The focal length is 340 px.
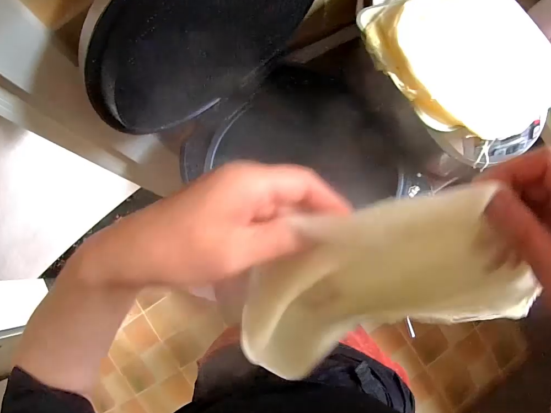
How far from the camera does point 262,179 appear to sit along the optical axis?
0.634 feet

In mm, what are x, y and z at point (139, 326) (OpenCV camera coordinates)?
(-594, 497, 1306)

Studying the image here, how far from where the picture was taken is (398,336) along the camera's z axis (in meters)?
1.229

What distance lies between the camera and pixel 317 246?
20.2 centimetres

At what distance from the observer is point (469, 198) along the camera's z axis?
16.3 centimetres

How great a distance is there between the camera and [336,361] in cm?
42.1

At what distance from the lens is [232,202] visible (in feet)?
0.603

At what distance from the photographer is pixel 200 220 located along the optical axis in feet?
0.573

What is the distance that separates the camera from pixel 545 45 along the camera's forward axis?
411mm

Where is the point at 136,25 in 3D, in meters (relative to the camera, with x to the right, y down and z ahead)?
(-0.114, -0.143, 0.226)

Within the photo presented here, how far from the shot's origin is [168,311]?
1.262 metres
